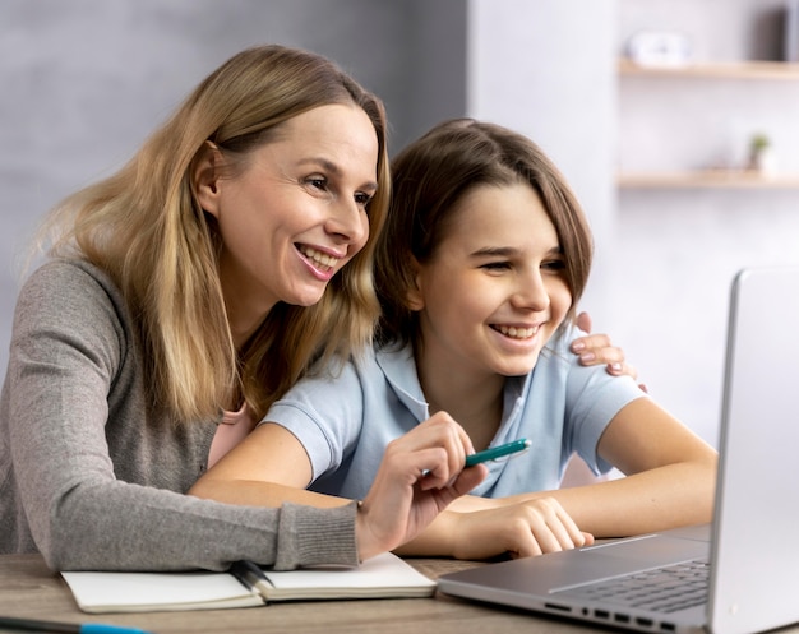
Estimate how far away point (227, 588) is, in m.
1.718
